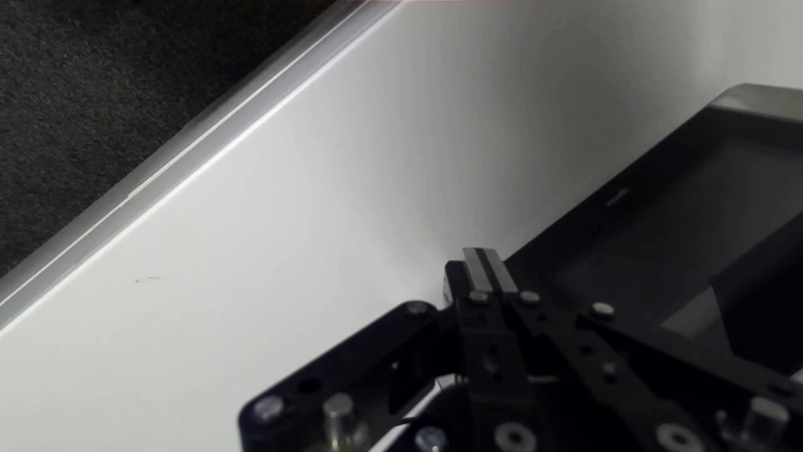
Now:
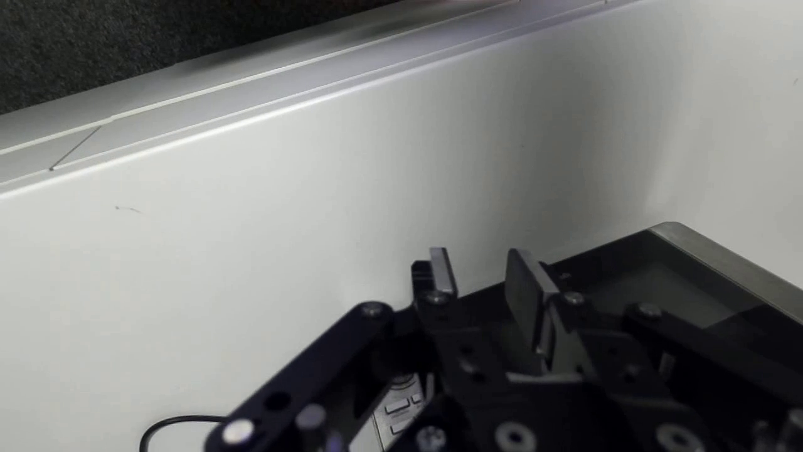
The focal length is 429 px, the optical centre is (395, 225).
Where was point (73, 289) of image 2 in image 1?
[132, 368]
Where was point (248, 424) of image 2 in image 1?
on the gripper
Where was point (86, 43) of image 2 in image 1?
[109, 135]
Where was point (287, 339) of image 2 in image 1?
hidden
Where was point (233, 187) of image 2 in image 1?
[234, 224]
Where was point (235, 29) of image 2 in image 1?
[227, 70]
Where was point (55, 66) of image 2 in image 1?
[93, 166]
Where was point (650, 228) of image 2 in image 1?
[711, 103]
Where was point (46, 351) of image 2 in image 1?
[135, 430]
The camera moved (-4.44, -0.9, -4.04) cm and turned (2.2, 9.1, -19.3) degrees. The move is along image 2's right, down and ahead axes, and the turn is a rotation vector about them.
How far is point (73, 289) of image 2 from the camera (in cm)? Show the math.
Match in image 1: (132, 368)
Lens distortion: small
With the camera's turn undone = (132, 368) rotated by (-2.2, -9.1, 19.3) degrees = (-18, 285)
Shift in x = -18 - 73 = -91 px
Pixels from centre = -18 - 395 = -413 px
Depth = (focal length * move right - pixels from centre * move ahead) / shift = (429 * (-4.44) - (-413) * (-4.04)) / (-91) = (-1904.76 - 1668.52) / (-91) = -3573.28 / (-91) = 39.3 cm
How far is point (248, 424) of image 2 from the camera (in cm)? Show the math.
Match in image 1: it moves with the camera, so can't triangulate
Estimated depth: about 8.0 cm
